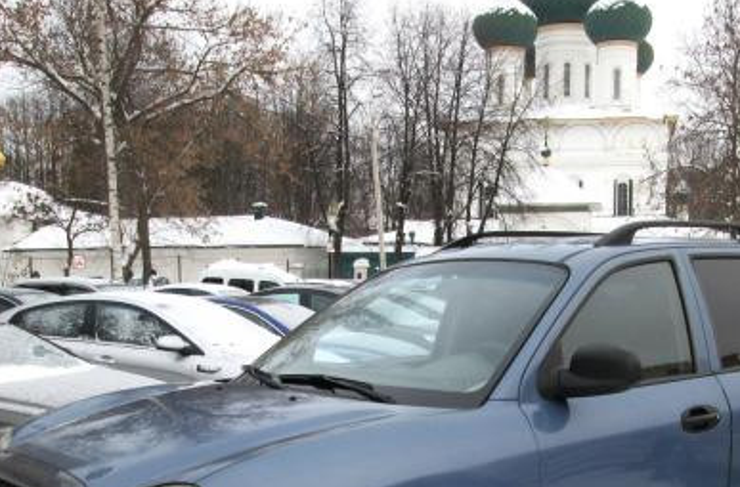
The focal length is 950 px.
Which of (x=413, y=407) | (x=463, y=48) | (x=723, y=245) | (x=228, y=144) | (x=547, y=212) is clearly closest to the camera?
(x=413, y=407)

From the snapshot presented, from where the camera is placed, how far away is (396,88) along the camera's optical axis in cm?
4558

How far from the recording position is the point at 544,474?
312cm

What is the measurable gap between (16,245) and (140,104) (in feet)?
87.7

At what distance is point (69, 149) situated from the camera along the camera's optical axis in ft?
104

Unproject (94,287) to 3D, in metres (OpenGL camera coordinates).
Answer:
(-5.60, -0.91, -19.87)

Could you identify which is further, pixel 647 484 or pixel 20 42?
pixel 20 42

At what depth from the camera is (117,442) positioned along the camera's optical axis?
3.06m

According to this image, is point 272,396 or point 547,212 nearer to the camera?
point 272,396

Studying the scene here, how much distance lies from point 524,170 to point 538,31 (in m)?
16.3

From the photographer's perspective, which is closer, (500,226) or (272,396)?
(272,396)

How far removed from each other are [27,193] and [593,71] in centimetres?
4475

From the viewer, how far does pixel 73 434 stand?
3.26 m

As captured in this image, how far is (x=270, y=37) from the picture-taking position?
2382 centimetres

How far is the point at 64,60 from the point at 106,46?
5.93 ft

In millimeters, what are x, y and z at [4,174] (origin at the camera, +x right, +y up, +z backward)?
(-24589, 4581, -66750)

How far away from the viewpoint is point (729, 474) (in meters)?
3.69

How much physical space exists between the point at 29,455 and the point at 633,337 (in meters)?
2.25

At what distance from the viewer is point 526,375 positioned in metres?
3.26

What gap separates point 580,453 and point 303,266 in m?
43.5

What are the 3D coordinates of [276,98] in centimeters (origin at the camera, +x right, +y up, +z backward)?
(-256, 401, -2688)

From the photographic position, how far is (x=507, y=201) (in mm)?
48662

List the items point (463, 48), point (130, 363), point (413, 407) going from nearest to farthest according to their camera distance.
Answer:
1. point (413, 407)
2. point (130, 363)
3. point (463, 48)
